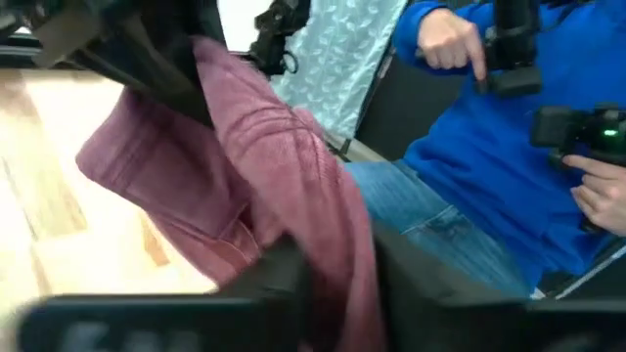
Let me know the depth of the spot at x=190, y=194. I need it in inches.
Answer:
5.4
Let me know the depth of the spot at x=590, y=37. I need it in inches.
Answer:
20.8
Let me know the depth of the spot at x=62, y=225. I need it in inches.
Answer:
10.8
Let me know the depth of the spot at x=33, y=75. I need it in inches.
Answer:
16.8
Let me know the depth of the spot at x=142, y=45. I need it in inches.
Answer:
4.6
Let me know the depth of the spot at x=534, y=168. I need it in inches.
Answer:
22.6
